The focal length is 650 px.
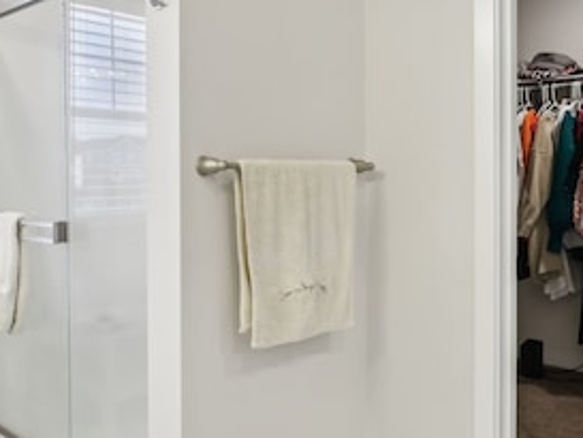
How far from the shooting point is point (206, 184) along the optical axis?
163cm

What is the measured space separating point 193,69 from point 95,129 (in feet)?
2.30

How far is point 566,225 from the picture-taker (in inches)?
140

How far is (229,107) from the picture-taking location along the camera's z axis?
168 cm

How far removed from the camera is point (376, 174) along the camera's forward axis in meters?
2.09

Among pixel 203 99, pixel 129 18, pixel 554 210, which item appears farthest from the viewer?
pixel 554 210

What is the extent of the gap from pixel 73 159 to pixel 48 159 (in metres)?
0.18

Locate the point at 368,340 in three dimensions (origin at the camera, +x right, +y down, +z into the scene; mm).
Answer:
(240, 385, 2158)

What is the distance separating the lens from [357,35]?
2048mm

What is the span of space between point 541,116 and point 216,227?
8.41 feet

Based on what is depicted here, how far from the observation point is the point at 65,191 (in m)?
2.27

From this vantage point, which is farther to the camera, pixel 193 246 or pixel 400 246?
pixel 400 246

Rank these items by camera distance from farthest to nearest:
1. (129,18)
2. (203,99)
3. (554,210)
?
(554,210) > (129,18) > (203,99)

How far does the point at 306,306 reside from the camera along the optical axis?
181cm

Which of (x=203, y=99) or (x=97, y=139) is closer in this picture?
(x=203, y=99)

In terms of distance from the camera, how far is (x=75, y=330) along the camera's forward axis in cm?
229

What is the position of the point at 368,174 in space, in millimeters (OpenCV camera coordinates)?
(237, -147, 2089)

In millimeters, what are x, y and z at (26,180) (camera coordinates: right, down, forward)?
(-1029, -152, 2456)

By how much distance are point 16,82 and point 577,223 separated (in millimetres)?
2804

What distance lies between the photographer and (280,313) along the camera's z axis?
1.75 meters

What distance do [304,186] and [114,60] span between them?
31.0 inches

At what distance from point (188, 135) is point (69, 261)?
0.96 meters

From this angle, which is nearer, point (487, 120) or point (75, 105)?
point (487, 120)
